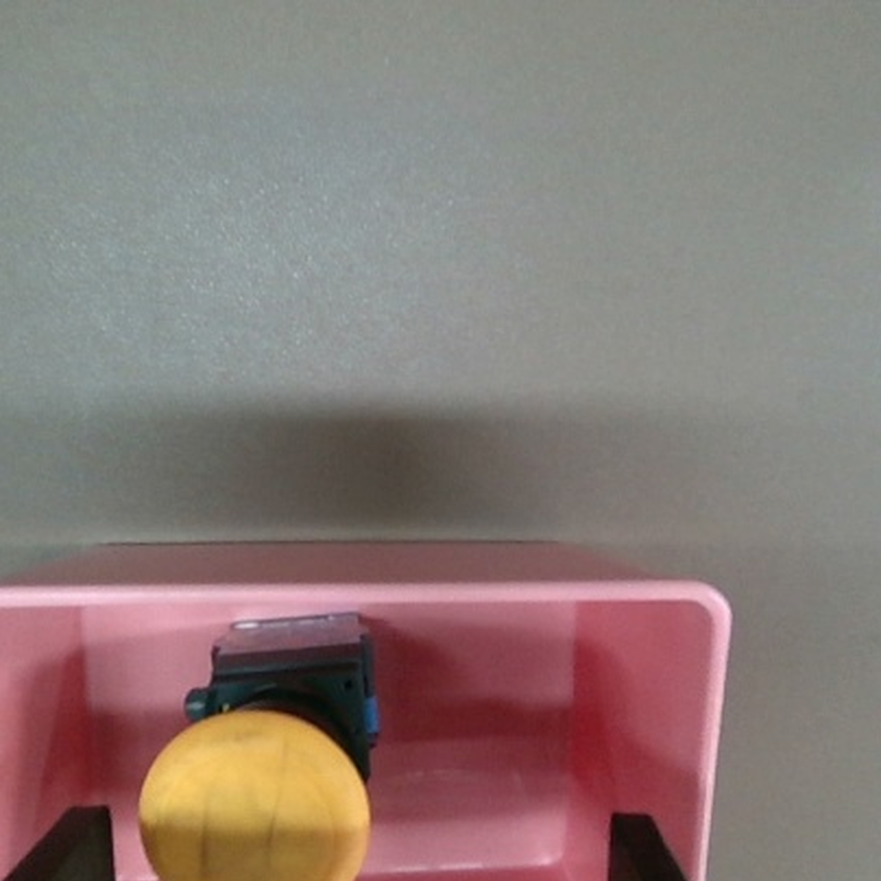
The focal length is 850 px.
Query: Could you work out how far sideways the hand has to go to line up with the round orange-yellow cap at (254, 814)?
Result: Left: 17mm
